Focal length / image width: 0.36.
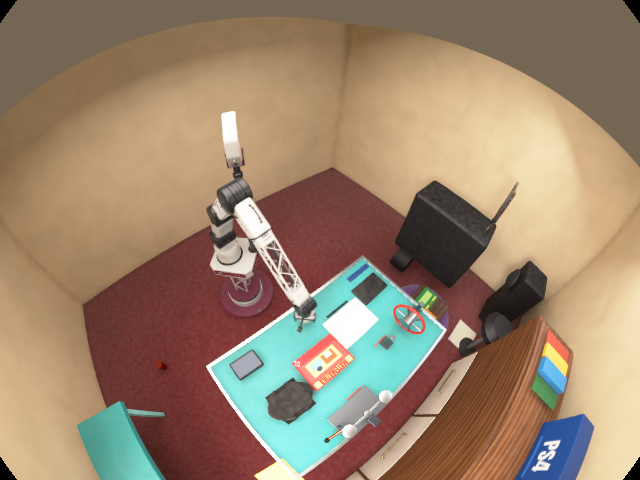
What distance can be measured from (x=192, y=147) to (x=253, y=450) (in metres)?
2.859

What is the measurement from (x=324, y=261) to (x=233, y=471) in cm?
232.9

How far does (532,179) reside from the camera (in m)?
1.535

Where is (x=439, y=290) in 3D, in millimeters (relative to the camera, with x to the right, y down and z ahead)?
(1383, 585, 2412)

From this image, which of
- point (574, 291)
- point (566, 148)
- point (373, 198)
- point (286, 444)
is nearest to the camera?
point (286, 444)

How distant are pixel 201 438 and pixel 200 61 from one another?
3291 mm

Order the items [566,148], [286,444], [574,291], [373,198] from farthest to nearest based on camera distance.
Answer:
[373,198] → [574,291] → [566,148] → [286,444]

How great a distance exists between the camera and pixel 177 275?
229.7 centimetres

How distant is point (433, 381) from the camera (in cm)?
174.8

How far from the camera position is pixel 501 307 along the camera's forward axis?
185.5 cm

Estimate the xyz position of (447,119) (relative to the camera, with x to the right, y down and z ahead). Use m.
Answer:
(1.348, -1.274, 1.979)

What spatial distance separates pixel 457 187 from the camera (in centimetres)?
230.3

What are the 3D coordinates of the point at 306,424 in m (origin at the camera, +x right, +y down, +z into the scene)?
(-0.074, 1.005, 0.990)

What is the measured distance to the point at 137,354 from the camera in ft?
5.399

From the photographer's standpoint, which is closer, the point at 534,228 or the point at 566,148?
the point at 566,148

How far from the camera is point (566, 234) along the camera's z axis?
1.395m

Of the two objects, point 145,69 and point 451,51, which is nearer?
point 145,69

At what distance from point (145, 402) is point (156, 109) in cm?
269.4

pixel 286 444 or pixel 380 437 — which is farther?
pixel 380 437

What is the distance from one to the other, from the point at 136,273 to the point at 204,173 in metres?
1.516

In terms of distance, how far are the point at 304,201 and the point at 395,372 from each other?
2.503 m

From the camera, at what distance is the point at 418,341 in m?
1.337

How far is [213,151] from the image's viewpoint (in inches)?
87.15
